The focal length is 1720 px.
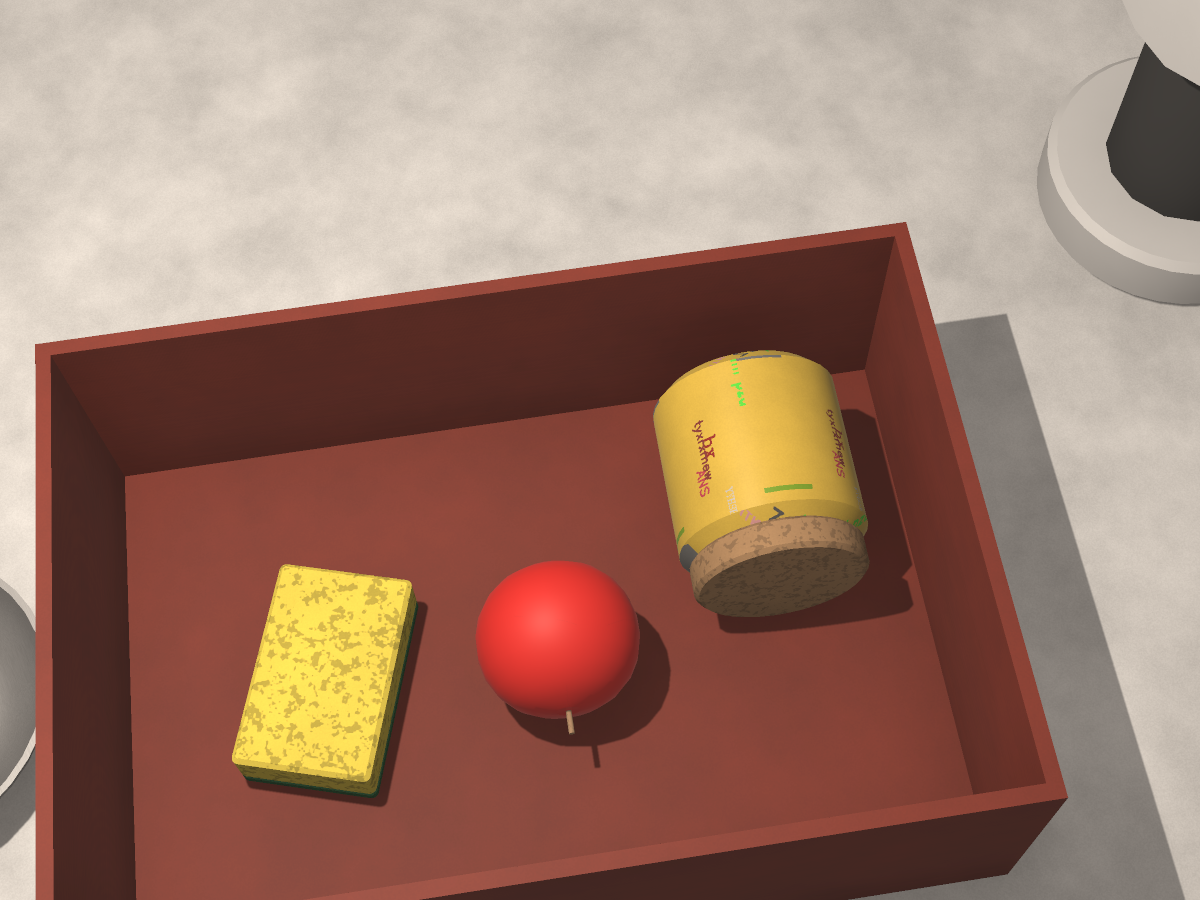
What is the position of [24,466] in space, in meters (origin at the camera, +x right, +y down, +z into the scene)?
(-0.282, 0.008, 0.844)

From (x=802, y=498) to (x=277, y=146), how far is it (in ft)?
1.24

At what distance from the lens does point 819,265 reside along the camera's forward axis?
0.76 m

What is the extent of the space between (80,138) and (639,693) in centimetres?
43.9

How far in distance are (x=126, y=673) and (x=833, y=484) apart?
1.086 ft

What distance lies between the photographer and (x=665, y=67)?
0.95 meters

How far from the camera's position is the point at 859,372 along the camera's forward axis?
0.85 m

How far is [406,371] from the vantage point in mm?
789

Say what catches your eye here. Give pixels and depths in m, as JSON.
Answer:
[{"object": "sponge", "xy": [327, 681], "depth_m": 0.757}]

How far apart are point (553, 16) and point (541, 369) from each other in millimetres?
261

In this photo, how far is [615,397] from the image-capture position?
841 mm

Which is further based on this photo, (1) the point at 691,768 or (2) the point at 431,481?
(2) the point at 431,481

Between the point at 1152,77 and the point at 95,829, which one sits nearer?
the point at 95,829

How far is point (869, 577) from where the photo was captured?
80.3 cm

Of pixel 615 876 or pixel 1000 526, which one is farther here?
pixel 1000 526

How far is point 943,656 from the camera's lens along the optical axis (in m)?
0.77

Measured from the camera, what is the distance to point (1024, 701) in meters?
0.65

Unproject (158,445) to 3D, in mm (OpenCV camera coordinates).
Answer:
(-209, -2, 815)
